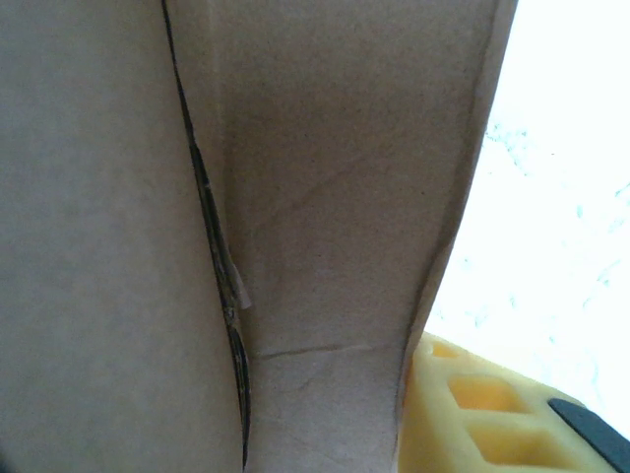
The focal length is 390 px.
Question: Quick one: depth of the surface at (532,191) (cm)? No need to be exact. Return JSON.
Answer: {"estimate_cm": 18}

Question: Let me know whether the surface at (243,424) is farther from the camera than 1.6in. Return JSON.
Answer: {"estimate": true}

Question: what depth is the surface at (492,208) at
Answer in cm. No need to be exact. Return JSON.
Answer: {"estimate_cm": 19}

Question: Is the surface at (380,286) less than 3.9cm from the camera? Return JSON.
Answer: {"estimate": false}

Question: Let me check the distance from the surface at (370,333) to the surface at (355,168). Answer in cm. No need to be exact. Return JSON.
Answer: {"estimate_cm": 3}

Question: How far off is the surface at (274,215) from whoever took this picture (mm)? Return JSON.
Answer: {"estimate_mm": 76}

